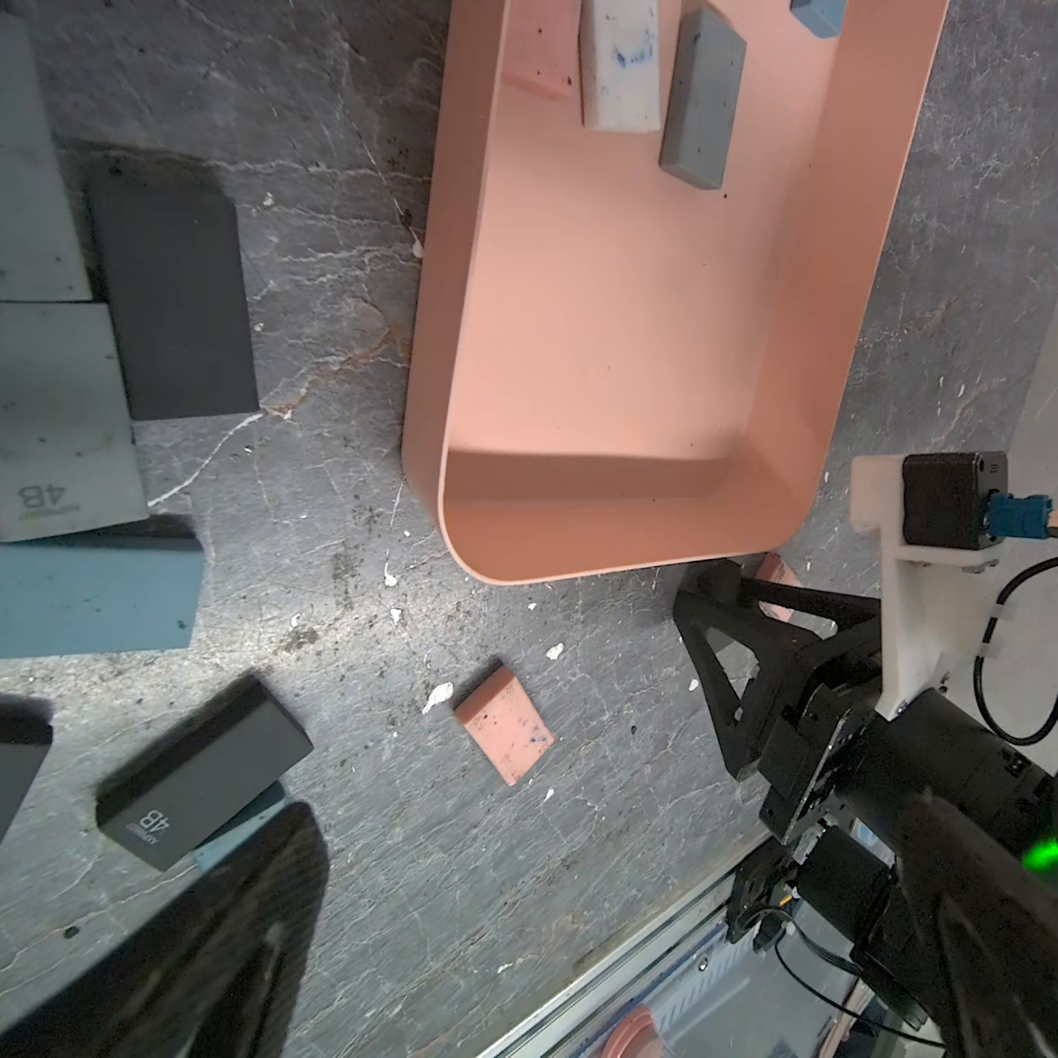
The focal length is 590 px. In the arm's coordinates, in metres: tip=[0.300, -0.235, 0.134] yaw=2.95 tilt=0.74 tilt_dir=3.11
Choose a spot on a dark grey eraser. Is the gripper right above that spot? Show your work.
Dark grey eraser: at (167, 806)
Where the gripper would land: (348, 576)
Gap right in the image ≈ -0.054 m
Gap up in the image ≈ -0.042 m
Image right, in the arm's axes = (cos(yaw), sin(yaw)) = (cos(2.95), sin(2.95)) = (-0.982, 0.190)
Image up, in the arm's axes = (-sin(yaw), cos(yaw)) = (-0.190, -0.982)
Move = gap right × image right + gap up × image up = -0.054 × (-0.982, 0.190) + (-0.042) × (-0.190, -0.982) = (0.061, 0.031) m
Target = tip + move = (0.300, -0.235) + (0.061, 0.031) = (0.361, -0.204) m
Length of the move = √(0.061² + 0.031²) = 0.068 m
Lined up (within 0.02 m)? 0.068 ≥ 0.02, so no
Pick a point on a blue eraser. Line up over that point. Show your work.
Blue eraser: at (91, 592)
Where the gripper would land: (348, 576)
Gap right in the image ≈ -0.055 m
Gap up in the image ≈ 0.018 m (as if seen from straight overhead; perspective puts the point's pixel below the landing spot)
Image right, in the arm's axes = (cos(yaw), sin(yaw)) = (cos(2.95), sin(2.95)) = (-0.982, 0.190)
Image up, in the arm's axes = (-sin(yaw), cos(yaw)) = (-0.190, -0.982)
Move = gap right × image right + gap up × image up = -0.055 × (-0.982, 0.190) + 0.018 × (-0.190, -0.982) = (0.051, -0.028) m
Target = tip + move = (0.300, -0.235) + (0.051, -0.028) = (0.351, -0.263) m
Length of the move = √(0.051² + (-0.028)²) = 0.058 m
Lined up before moving (within 0.02 m)? 0.058 ≥ 0.02, so no
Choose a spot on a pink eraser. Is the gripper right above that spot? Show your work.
Pink eraser: at (496, 714)
Where the gripper would land: (348, 576)
Gap right in the image ≈ 0.041 m
Gap up in the image ≈ -0.065 m
Image right, in the arm's axes = (cos(yaw), sin(yaw)) = (cos(2.95), sin(2.95)) = (-0.982, 0.190)
Image up, in the arm's axes = (-sin(yaw), cos(yaw)) = (-0.190, -0.982)
Move = gap right × image right + gap up × image up = 0.041 × (-0.982, 0.190) + (-0.065) × (-0.190, -0.982) = (-0.028, 0.072) m
Target = tip + move = (0.300, -0.235) + (-0.028, 0.072) = (0.272, -0.163) m
Length of the move = √((-0.028)² + 0.072²) = 0.077 m
Lined up (within 0.02 m)? 0.077 ≥ 0.02, so no
